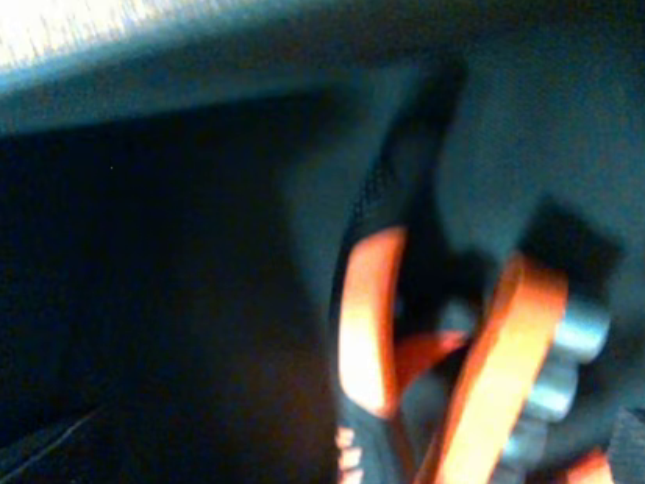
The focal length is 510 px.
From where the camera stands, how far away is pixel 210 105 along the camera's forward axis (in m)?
0.13

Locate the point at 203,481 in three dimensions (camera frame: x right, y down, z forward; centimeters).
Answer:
(-3.3, 6.7, 14.2)

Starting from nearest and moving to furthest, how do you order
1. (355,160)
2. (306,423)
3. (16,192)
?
1. (16,192)
2. (355,160)
3. (306,423)

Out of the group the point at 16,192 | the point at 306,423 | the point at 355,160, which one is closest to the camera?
the point at 16,192

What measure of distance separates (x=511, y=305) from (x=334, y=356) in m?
0.04

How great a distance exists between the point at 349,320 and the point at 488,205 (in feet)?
0.14

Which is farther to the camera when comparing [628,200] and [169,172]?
[169,172]

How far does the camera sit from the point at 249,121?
0.13 m

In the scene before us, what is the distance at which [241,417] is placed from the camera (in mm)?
150

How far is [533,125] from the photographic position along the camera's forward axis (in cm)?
11.1

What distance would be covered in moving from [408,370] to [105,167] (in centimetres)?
8.6

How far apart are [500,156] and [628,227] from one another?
3.4 cm

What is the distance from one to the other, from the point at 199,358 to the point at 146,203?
1.75 inches

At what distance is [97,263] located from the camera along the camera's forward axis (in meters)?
0.12

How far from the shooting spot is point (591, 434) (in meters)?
0.13

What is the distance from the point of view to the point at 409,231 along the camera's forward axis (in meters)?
0.12

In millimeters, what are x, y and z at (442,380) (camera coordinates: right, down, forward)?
(31, 35, 126)

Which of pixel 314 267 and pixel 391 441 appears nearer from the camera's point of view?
pixel 391 441

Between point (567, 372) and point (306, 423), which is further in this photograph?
point (306, 423)

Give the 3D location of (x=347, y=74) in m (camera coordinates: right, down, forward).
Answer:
(0.006, -0.039, 0.118)

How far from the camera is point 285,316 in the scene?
0.457 feet

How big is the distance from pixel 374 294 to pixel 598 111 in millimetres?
64

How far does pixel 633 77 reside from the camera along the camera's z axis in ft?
0.34
